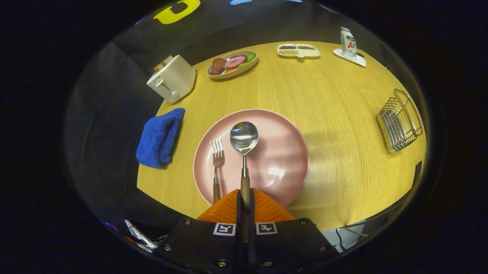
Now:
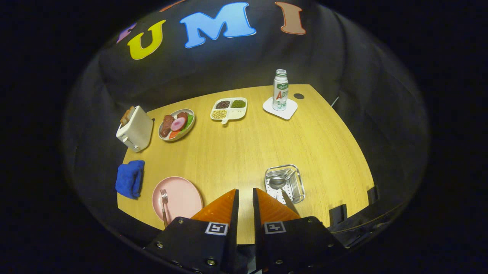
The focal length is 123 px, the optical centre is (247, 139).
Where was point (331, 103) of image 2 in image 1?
hidden
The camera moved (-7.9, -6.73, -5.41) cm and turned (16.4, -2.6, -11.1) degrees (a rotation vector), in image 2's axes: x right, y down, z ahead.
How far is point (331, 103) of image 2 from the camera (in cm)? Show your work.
In image 1: hidden, so can't triangulate
Depth ≈ 80.8 cm
